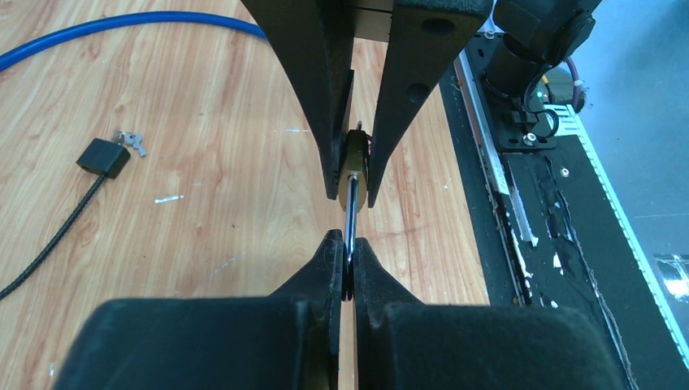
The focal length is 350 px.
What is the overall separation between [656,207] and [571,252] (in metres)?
0.122

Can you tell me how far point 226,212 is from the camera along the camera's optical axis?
1.095 feet

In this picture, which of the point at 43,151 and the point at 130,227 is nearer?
the point at 130,227

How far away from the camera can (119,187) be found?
338mm

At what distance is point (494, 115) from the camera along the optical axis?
0.408 meters

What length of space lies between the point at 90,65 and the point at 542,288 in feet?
1.800

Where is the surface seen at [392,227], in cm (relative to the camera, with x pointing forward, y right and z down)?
(33.8, 4.1, 2.8)

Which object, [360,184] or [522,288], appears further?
[522,288]

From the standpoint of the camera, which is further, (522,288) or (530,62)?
(530,62)

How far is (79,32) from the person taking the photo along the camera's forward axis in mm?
429

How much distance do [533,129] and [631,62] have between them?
0.232m

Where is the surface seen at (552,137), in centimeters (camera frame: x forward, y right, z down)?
(40.0, 23.2, -7.0)

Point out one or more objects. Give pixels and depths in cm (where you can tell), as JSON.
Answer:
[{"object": "shackle", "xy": [349, 213], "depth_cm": 14.4}, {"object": "small black cable lock", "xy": [102, 157]}]

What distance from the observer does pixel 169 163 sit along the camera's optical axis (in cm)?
35.4

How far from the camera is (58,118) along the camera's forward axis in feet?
1.218

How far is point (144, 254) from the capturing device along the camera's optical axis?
0.308 metres

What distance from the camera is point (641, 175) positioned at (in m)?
0.390

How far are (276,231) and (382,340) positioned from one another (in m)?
0.293
